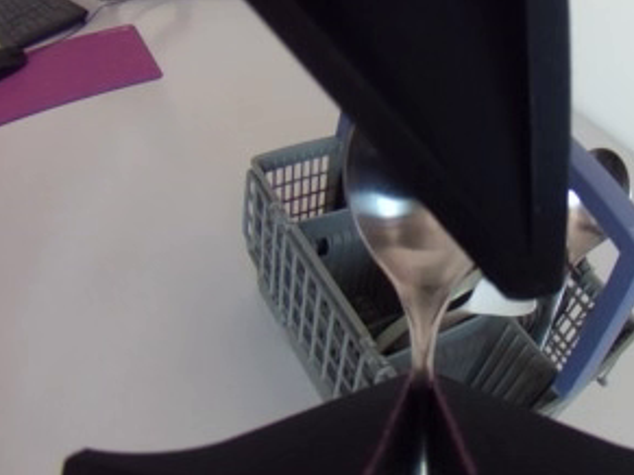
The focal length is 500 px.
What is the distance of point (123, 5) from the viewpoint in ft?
2.86

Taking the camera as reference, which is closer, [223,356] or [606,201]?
[606,201]

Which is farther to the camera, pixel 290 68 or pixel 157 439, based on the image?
pixel 290 68

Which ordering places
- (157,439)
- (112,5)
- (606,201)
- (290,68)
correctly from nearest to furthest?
1. (606,201)
2. (157,439)
3. (290,68)
4. (112,5)

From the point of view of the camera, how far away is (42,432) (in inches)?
11.23

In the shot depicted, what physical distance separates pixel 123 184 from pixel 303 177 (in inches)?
9.00

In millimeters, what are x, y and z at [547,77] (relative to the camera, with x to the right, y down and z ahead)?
(41, -30, 81)

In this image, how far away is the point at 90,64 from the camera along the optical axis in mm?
665

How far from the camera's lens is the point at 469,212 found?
9.6 cm

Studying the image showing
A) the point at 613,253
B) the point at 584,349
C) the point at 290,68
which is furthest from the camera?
the point at 290,68

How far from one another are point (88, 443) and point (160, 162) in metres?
0.30

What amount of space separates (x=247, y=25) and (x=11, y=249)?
57.6 cm

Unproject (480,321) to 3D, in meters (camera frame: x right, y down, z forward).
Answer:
(0.083, 0.043, 0.241)

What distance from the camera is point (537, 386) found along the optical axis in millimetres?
224

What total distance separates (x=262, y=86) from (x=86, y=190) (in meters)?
0.28

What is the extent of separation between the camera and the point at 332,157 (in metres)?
0.35

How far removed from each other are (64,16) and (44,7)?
0.11 metres

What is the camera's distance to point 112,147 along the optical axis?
0.52 metres

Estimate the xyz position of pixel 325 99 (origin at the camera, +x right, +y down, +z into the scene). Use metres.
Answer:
(0.007, -0.179, 0.629)

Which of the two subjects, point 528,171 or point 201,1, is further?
point 201,1

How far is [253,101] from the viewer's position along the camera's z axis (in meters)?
0.61

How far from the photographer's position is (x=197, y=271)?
1.316 feet

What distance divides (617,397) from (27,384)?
0.46 m
